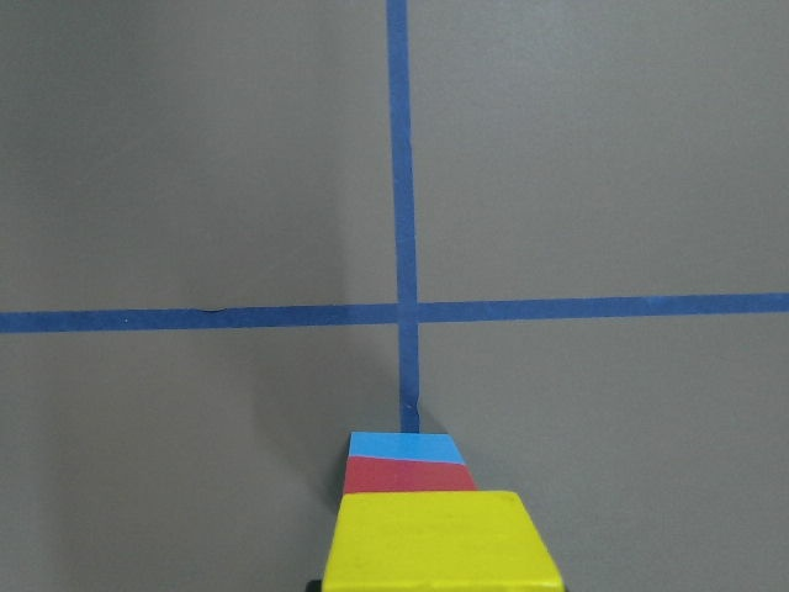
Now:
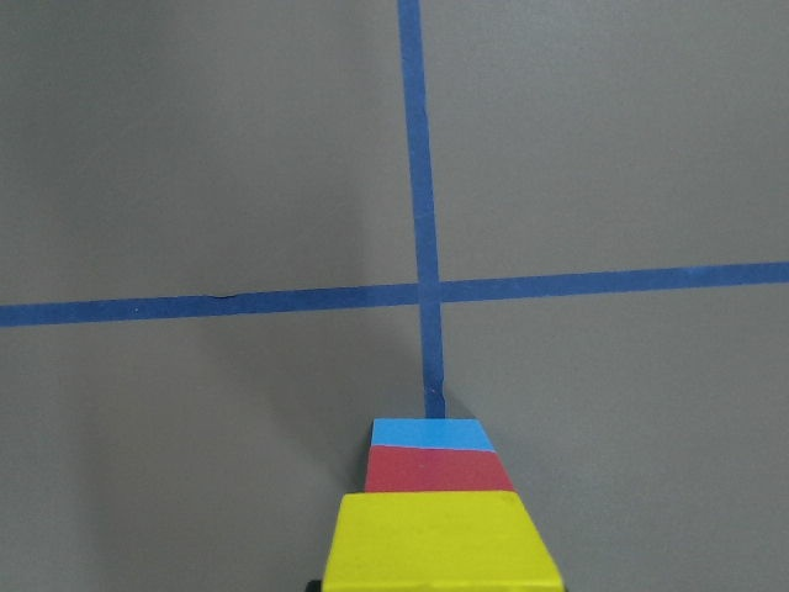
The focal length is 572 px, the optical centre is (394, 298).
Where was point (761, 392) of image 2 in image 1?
[713, 415]
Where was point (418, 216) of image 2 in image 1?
[400, 241]
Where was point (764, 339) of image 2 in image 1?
[717, 366]
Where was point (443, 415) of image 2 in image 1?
[417, 430]
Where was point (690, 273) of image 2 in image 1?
[650, 302]
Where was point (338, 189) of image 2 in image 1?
[325, 212]
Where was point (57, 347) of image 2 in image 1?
[46, 354]
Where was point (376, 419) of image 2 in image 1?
[354, 432]
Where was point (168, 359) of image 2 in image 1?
[155, 369]
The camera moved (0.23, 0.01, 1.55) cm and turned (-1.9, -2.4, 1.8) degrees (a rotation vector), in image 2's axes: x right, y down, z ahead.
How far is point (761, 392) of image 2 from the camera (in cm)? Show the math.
Same point in image 1: (713, 415)
Lens distortion: small
With the camera's turn undone = (713, 415) rotated by (1.9, 2.4, -1.8) degrees = (746, 387)
Shift in x = 746 - 761 = -15 px
Pixels from centre = 746 - 394 = 352 px
Depth = (focal length × move right - pixels from centre × move ahead) / shift = (572 × 0.23 - 352 × 1.55) / (-15) = (131.56 - 545.6) / (-15) = -414.04 / (-15) = 27.6 cm
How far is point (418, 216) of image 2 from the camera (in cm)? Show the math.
Same point in image 1: (400, 241)
Lens distortion: small
With the camera's turn undone = (400, 241) rotated by (1.9, 2.4, -1.8) degrees = (422, 221)
Shift in y = 221 - 216 = 5 px, too small to triangulate
Depth by eye ≈ 26.8 cm
